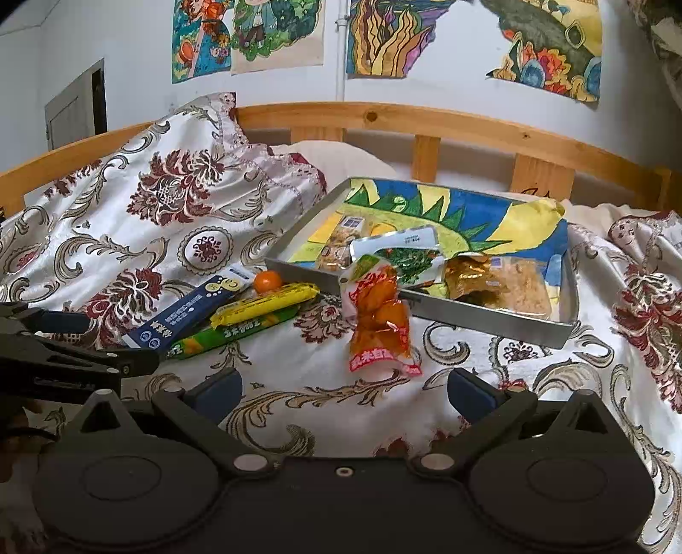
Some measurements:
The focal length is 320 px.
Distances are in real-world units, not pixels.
Next, the distance between the point at [396, 202] and the point at [465, 49]. A rough figure will do. Say it as you would aloud.
Answer: fourteen inches
Let me know how far beyond the point at [396, 202] the point at [115, 74] sits along the viewing direction. A rough figure will do. Say it as you would aloud.
Answer: ten inches
how far away is the point at [465, 49] from the camera in this shot
A rough figure will do. Say it as you would aloud.
Answer: eighteen inches
Tell me the distance from the camera to the point at [348, 351]. A rough figure will do. Say it as you would aloud.
Answer: eleven inches
How far are the point at [278, 26] and the point at [348, 351] from each other? A rough figure will do. Say it as you would aloud.
Answer: twenty-nine inches
Distance of the point at [278, 26] from the lens? A rough figure will do. Say it as you would aloud.
Answer: twenty-one inches
What's the spatial distance between the point at [473, 144] and the point at [399, 151]? A rough figure will do. Say it as you would aloud.
Answer: six inches
What depth does the camera see the point at [399, 151] at? A rough figure will do. Say it as you would aloud.
Answer: twenty-two inches
